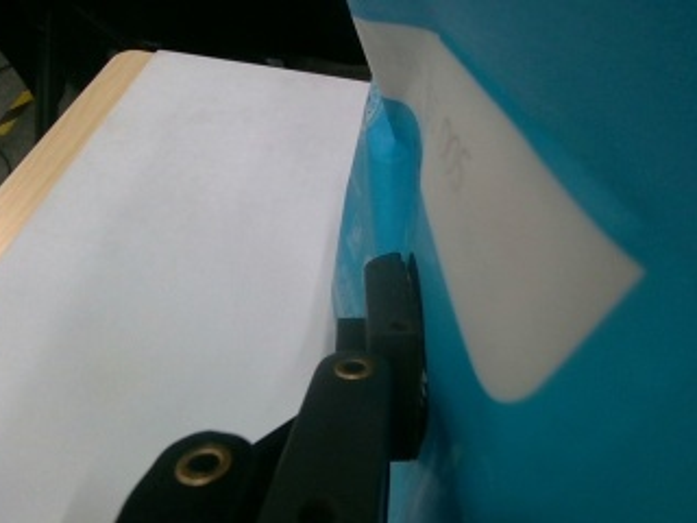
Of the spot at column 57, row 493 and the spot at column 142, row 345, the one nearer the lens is the spot at column 57, row 493.
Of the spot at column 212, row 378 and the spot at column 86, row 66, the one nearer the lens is the spot at column 212, row 378.
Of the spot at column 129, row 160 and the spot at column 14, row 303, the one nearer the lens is the spot at column 14, row 303.
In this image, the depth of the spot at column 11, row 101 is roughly 1538 mm.
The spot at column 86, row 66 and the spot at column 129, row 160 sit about 1209 mm from each other.
